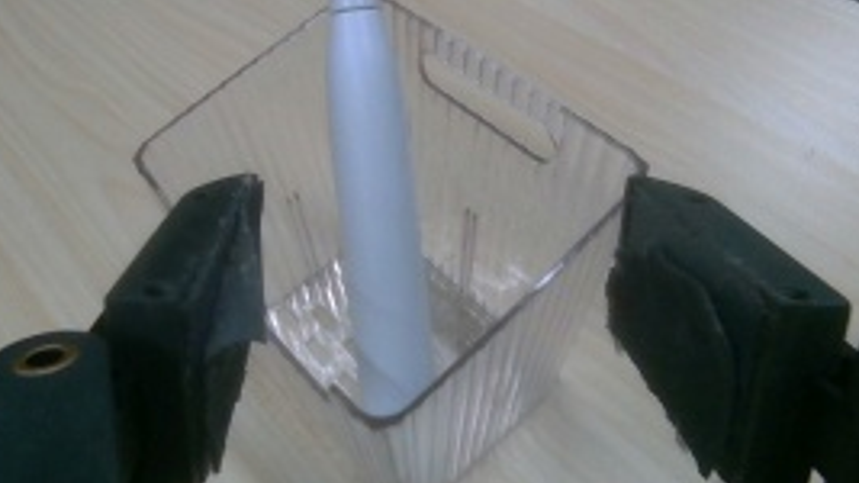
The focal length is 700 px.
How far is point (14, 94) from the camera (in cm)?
37.9
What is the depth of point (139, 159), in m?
0.196
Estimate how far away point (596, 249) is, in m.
0.165
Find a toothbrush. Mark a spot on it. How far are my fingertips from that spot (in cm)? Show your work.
Where the fingertips would meet: at (430, 217), depth ≈ 11.2 cm
Toothbrush: at (374, 169), depth ≈ 20.7 cm
Ahead = object depth − fingertip depth = 20.7 − 11.2 = 9.5 cm
Right of the fingertips ≈ -0.9 cm
Down from the fingertips ≈ -0.9 cm
Total distance = √(ahead² + right² + down²) = √(9.5² + (-0.9)² + (-0.9)²) = 9.6 cm
